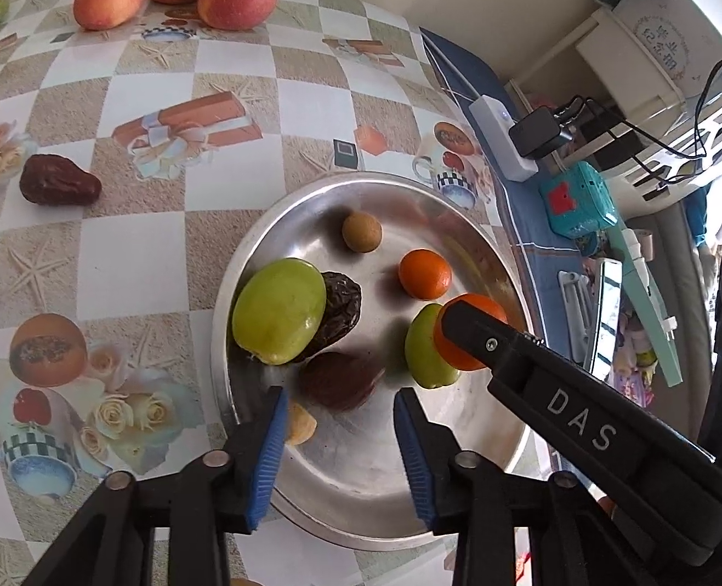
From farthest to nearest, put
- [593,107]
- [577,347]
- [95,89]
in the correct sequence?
[577,347]
[593,107]
[95,89]

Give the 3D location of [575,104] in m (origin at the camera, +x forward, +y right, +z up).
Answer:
(0.268, 0.236, 0.205)

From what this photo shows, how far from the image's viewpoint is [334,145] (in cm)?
24.0

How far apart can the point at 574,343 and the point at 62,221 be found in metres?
0.487

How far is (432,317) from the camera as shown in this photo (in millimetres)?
206

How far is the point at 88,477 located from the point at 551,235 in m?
0.499

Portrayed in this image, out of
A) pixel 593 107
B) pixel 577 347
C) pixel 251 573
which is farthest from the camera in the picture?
pixel 577 347

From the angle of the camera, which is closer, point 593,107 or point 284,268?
point 284,268

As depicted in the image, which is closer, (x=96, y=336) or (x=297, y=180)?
(x=96, y=336)

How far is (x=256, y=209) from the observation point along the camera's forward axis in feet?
0.655

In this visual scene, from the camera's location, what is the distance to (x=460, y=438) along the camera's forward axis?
0.737ft

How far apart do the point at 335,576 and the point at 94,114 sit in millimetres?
344

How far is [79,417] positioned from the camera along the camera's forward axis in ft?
0.385

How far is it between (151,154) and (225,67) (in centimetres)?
10.4

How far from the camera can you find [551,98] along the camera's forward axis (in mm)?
551

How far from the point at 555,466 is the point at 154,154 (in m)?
0.437

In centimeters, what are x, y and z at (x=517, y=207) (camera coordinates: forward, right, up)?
(33.3, 17.2, 9.4)

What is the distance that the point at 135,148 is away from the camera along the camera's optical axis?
6.55 inches

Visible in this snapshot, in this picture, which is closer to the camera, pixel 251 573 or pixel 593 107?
pixel 251 573

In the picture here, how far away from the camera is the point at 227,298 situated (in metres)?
0.146

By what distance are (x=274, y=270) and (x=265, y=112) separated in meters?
0.144

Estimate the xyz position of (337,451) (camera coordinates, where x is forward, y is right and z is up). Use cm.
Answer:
(18.2, -1.3, -9.3)

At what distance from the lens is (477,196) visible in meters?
0.308
